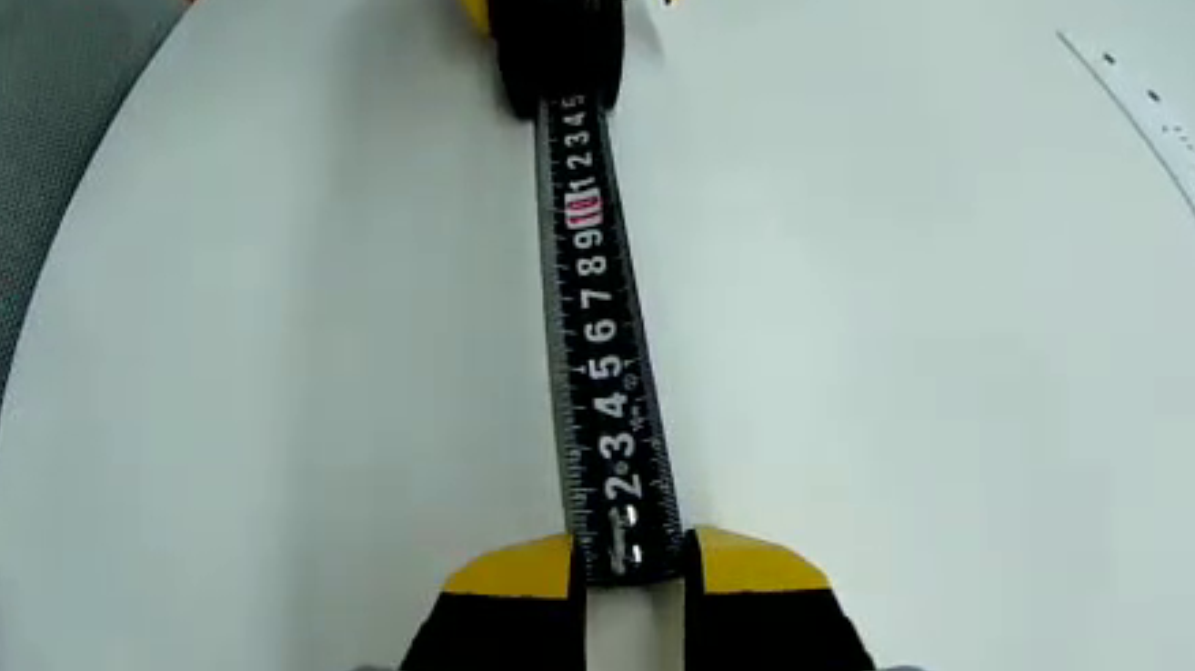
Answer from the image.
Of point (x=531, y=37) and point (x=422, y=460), point (x=531, y=37) is higher.
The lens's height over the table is 14 centimetres.
